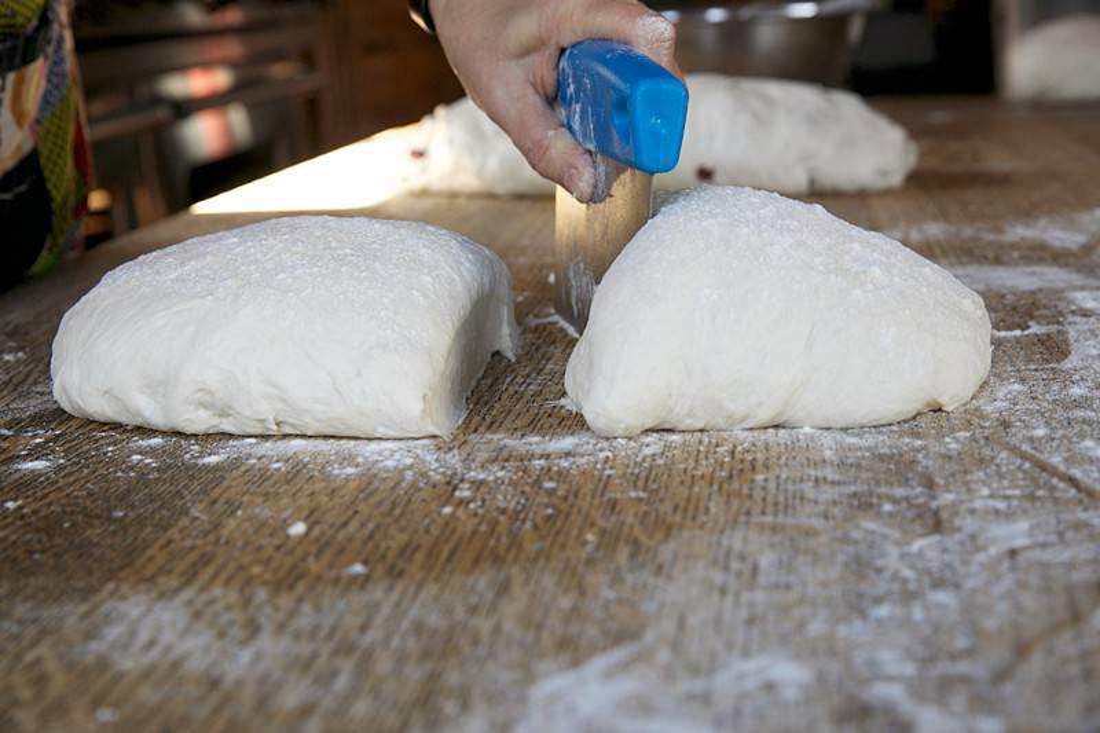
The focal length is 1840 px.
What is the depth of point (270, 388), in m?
0.791
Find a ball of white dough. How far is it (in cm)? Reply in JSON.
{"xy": [290, 332], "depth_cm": 79.7}
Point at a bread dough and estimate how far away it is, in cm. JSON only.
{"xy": [710, 153], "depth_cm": 128.6}
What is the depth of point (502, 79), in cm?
92.4
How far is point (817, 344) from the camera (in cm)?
78.7
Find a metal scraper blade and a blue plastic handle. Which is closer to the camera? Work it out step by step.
Metal scraper blade: pixel (596, 234), depth ≈ 87.7 cm
Blue plastic handle: pixel (622, 105), depth ≈ 77.6 cm
Comparison: 77.6 < 87.7
Closer: blue plastic handle
